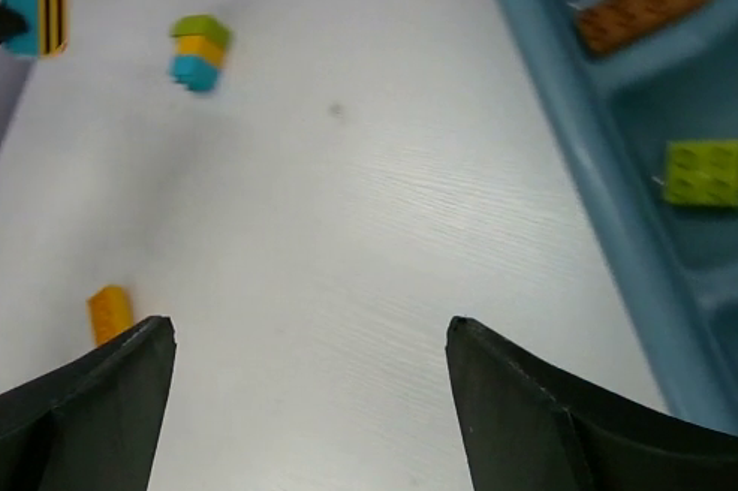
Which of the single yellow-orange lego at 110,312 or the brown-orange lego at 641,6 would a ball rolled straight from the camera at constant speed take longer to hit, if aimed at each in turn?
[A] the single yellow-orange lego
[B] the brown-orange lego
A
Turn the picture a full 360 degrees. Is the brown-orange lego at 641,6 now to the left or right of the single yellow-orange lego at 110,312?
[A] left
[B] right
B
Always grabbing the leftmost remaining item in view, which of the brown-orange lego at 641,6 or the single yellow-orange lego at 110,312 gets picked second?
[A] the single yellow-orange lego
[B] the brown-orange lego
B
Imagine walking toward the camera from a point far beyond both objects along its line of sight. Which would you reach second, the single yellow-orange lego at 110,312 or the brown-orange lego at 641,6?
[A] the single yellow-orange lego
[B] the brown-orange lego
B
